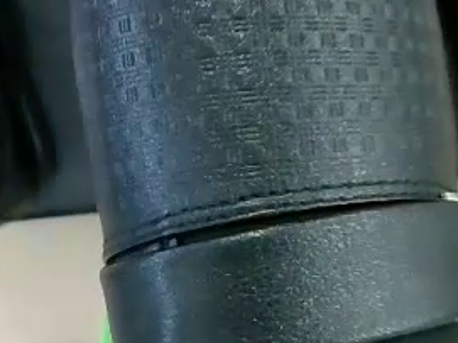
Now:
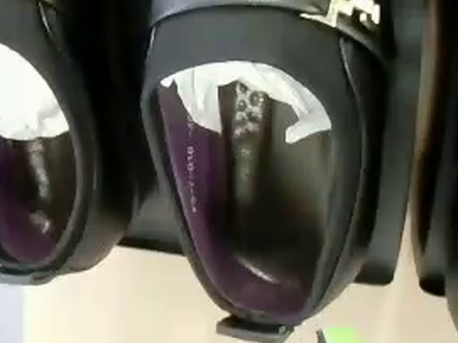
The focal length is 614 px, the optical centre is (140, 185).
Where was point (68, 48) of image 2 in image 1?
out of view
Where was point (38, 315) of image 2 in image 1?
out of view
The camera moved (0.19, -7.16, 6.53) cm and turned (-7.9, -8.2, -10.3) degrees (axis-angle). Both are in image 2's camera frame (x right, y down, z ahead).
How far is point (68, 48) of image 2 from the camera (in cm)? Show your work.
Match in image 1: out of view, so can't triangulate
Depth by eye ≈ 21.4 cm
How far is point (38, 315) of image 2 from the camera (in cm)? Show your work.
Match in image 1: out of view, so can't triangulate
Depth by eye ≈ 44.0 cm
